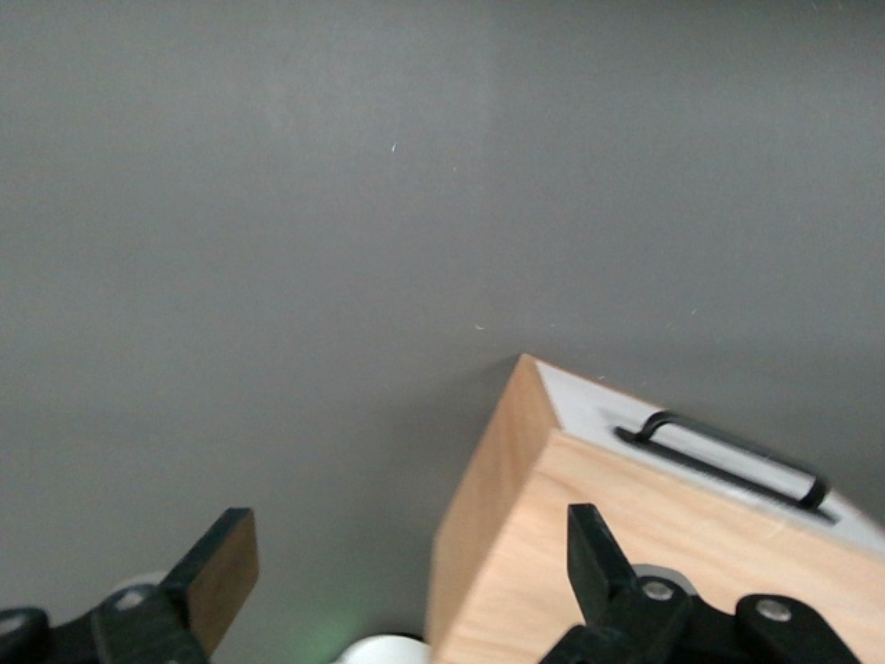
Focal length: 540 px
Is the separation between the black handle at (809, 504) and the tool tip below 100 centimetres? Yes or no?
yes

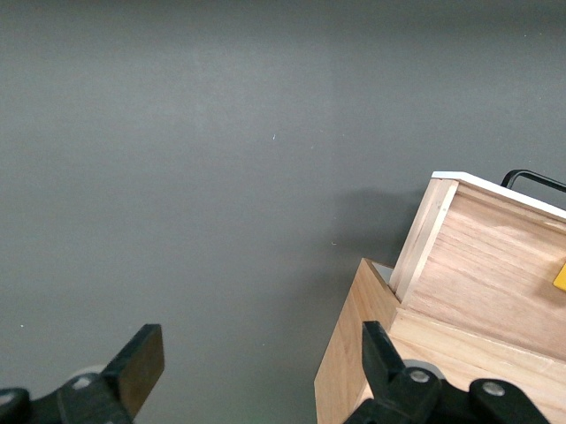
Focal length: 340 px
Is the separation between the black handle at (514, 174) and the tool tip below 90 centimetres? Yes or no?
yes

